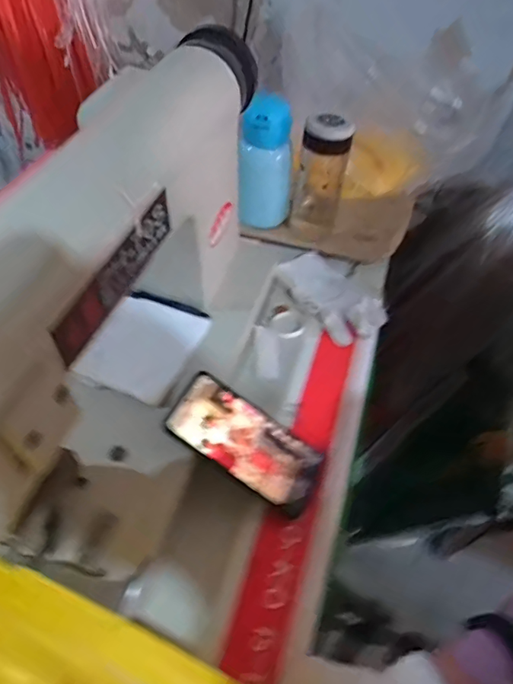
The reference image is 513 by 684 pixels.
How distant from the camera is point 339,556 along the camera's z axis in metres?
1.153

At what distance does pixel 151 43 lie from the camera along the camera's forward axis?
975mm

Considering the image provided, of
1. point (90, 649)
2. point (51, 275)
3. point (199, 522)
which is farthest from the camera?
point (199, 522)

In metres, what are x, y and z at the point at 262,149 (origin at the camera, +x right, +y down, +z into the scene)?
(0.009, -0.263, 0.680)

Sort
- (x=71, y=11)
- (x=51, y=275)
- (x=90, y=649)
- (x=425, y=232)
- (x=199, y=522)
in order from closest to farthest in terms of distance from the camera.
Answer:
(x=51, y=275)
(x=90, y=649)
(x=199, y=522)
(x=71, y=11)
(x=425, y=232)

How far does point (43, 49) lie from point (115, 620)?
949 millimetres

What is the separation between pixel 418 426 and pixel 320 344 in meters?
0.543

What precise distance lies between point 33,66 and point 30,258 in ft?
2.756

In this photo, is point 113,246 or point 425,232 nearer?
point 113,246

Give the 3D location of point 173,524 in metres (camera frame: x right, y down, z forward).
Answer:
(-0.078, 0.171, 0.467)

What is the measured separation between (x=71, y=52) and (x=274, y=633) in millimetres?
996

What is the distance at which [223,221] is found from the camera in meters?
0.567

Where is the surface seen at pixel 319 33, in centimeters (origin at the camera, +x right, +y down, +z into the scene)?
(11.2, -55.2, 88.9)

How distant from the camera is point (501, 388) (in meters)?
0.897

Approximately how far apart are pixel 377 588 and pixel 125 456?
0.881 metres

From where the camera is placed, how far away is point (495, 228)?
93.1cm

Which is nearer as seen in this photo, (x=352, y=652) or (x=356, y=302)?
(x=352, y=652)

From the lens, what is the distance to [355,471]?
1.165m

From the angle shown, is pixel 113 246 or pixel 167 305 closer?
pixel 113 246

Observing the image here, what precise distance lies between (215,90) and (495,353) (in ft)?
2.057

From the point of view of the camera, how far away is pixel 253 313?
63.5 cm

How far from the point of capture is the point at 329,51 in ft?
2.961

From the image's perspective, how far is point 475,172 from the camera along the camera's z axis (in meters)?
0.891
